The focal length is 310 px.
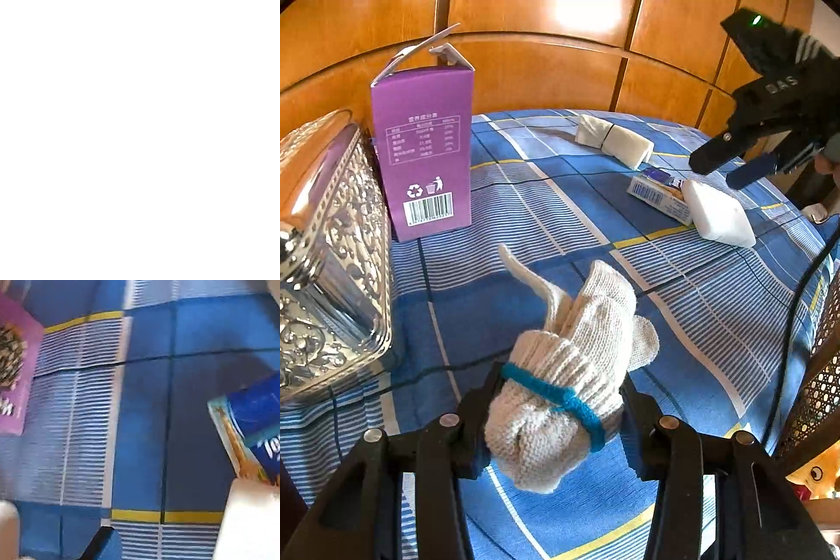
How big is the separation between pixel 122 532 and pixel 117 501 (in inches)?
0.82

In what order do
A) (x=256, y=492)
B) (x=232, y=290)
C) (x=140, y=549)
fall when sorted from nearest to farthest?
(x=256, y=492) < (x=140, y=549) < (x=232, y=290)

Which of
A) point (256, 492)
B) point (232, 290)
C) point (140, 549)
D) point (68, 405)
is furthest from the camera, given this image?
point (68, 405)

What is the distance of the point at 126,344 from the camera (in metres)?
0.233

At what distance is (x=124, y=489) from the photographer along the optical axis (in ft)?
0.660

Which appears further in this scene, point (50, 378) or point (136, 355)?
point (50, 378)

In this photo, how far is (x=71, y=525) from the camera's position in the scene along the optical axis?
0.211 m

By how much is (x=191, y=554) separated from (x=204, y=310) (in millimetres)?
167

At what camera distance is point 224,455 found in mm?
180

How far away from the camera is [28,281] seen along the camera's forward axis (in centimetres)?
32.3

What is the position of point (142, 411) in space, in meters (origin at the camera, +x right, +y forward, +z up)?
(0.002, 0.211, 0.006)

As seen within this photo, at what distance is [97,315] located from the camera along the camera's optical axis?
0.838ft

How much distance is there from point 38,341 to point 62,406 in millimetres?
78

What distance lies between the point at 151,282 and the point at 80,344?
0.078m

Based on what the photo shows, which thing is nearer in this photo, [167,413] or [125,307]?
[167,413]

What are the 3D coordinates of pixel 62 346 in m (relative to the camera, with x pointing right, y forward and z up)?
(-0.069, 0.262, 0.064)

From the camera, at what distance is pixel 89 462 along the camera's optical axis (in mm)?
218

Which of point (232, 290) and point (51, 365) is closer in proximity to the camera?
point (232, 290)

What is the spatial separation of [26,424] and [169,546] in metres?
0.156

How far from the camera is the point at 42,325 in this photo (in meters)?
0.283

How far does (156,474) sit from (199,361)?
0.080 m

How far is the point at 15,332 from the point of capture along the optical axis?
0.249 metres

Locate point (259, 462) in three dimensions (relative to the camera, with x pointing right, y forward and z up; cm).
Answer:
(6.0, 14.8, -2.1)
